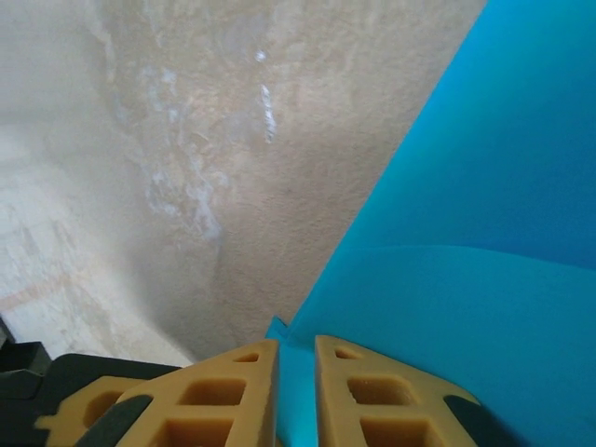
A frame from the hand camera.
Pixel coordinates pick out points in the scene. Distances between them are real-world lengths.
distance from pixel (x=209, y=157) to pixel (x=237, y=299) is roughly four centimetres
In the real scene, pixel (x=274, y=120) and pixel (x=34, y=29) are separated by thirteen centimetres, point to point.
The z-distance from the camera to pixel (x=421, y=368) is seven centimetres.
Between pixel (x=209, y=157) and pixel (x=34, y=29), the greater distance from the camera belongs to pixel (x=34, y=29).
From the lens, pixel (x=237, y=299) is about twelve centimetres away.
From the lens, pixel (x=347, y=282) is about eight centimetres away.
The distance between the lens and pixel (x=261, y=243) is ten centimetres.
